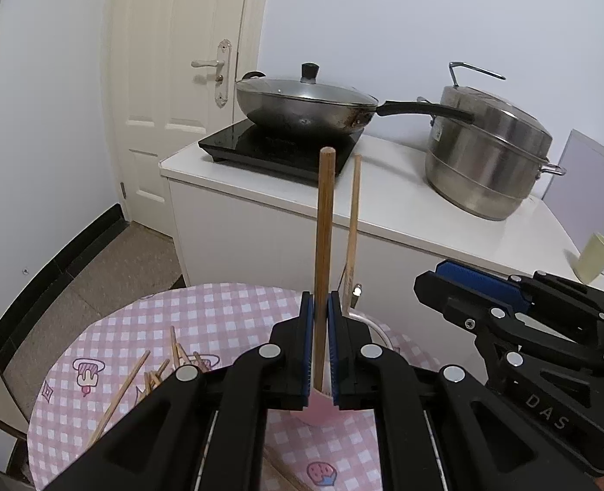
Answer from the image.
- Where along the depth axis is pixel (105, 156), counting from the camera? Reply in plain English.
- Somewhere near 119.5 cm.
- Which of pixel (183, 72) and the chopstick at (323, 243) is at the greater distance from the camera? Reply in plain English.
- Farther: pixel (183, 72)
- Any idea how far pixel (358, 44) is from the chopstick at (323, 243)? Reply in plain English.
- I get 77.4 cm.
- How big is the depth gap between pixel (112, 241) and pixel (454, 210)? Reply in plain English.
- Pixel (112, 241) is farther by 86.5 cm.
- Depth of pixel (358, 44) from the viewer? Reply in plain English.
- It's roughly 60.1 cm from the lens.
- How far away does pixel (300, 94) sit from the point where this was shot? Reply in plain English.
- Depth: 48.7 cm.
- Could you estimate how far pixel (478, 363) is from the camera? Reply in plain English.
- Close to 51.0 cm.
